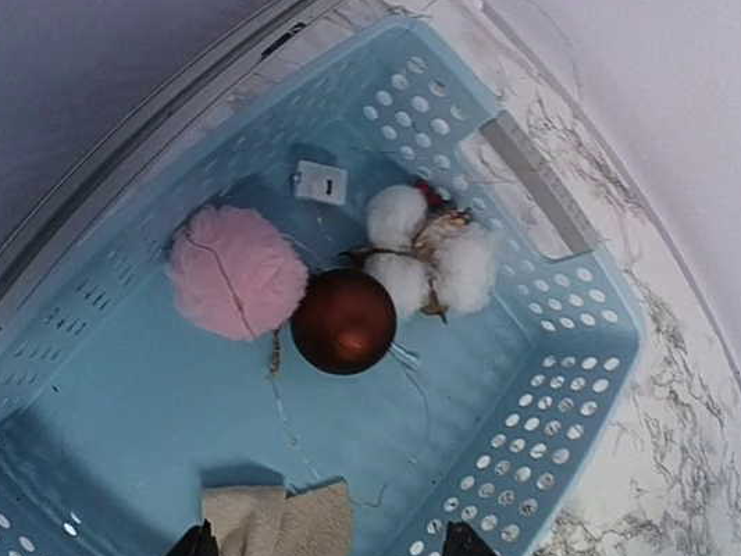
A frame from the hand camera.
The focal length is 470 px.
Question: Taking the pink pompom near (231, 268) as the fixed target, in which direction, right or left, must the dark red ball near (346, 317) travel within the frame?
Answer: left

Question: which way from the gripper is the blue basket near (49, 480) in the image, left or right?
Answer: left

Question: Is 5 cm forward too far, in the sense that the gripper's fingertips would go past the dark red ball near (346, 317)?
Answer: no

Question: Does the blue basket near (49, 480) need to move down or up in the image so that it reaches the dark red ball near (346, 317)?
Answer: up

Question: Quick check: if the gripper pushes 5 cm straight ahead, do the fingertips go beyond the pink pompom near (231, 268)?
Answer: no

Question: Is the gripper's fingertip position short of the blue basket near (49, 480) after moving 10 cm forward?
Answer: no

